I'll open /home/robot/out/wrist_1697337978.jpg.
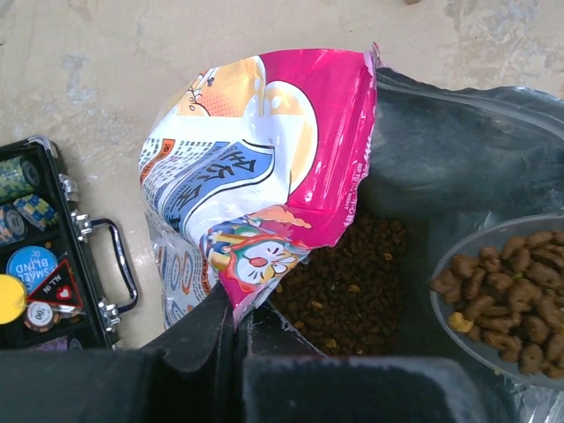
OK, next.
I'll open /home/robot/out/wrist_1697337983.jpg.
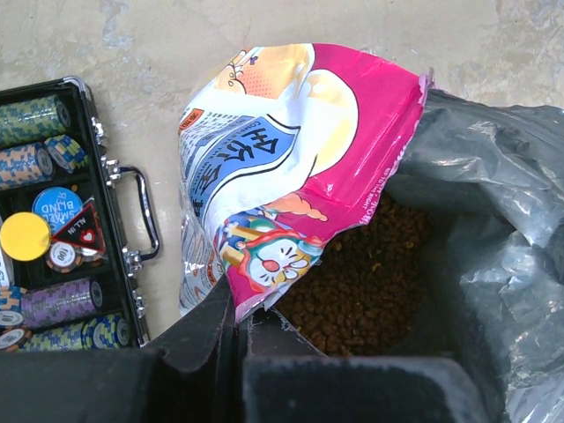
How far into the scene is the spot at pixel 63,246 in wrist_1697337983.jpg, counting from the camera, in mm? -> I'd say 382 mm.
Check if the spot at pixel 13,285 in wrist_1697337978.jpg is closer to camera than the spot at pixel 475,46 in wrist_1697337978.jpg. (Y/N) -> Y
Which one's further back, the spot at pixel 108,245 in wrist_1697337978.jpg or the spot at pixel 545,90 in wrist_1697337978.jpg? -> It would be the spot at pixel 545,90 in wrist_1697337978.jpg.
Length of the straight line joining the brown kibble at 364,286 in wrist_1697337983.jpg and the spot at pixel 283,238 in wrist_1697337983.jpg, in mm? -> It comes to 239 mm.
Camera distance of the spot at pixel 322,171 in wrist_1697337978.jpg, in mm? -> Somewhere near 118 mm.
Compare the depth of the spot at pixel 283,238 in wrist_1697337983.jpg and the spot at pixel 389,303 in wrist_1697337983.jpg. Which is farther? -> The spot at pixel 389,303 in wrist_1697337983.jpg is farther.
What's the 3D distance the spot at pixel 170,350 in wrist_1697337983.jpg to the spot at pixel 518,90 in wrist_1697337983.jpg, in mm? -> Around 537 mm, point to point.
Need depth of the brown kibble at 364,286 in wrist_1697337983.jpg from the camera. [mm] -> Looks like 335 mm.
